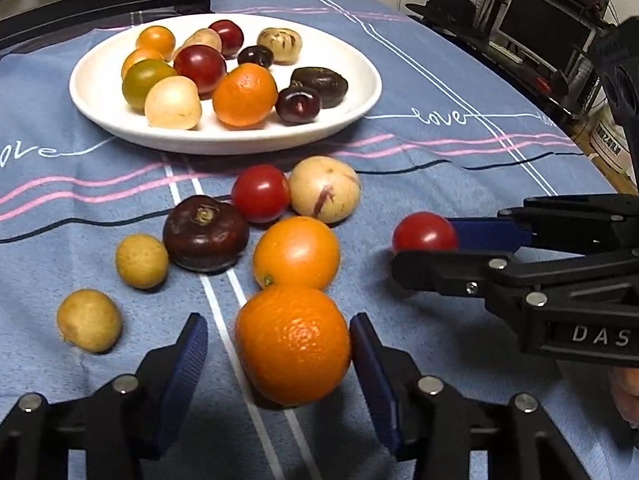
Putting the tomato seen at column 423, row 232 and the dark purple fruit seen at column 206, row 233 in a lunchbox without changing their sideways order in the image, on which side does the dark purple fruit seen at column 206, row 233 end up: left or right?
left
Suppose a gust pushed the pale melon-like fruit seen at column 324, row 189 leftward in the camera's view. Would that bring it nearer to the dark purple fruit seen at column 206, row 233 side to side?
yes
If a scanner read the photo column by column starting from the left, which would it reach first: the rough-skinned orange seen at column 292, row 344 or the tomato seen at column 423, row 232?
the rough-skinned orange
